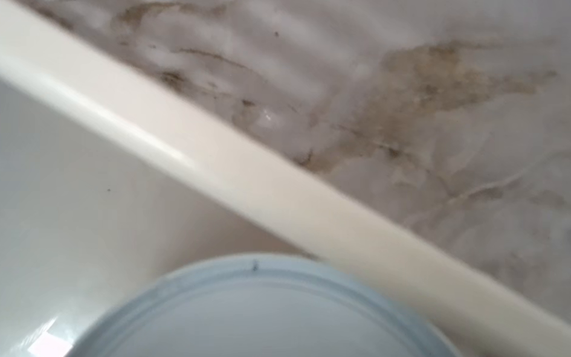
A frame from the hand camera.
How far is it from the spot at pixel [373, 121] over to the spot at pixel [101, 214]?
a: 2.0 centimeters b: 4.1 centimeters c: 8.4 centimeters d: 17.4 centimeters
c: 8.4 centimeters
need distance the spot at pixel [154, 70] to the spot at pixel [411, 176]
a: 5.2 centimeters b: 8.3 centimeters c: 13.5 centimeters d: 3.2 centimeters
b: 8.3 centimeters
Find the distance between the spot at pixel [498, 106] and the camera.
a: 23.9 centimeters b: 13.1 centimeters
b: 13.1 centimeters
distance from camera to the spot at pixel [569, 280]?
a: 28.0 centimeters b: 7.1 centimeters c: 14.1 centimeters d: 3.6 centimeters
c: 14.1 centimeters
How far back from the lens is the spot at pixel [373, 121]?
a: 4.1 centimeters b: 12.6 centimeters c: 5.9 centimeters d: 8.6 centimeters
b: 12.6 centimeters
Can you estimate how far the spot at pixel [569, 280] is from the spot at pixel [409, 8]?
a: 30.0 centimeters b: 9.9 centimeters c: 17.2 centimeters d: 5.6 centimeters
b: 9.9 centimeters
